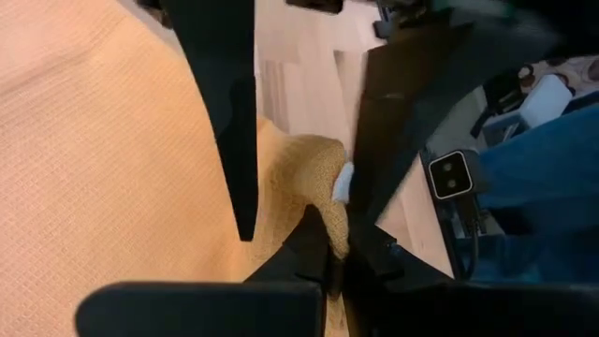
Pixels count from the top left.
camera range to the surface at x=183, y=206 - 23.3 cm.
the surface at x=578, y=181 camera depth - 63.4 cm.
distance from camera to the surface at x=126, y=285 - 3.7 cm.
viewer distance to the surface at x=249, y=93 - 7.8 cm.
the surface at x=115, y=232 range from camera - 20.9 cm.
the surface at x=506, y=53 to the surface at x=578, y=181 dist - 77.2 cm.
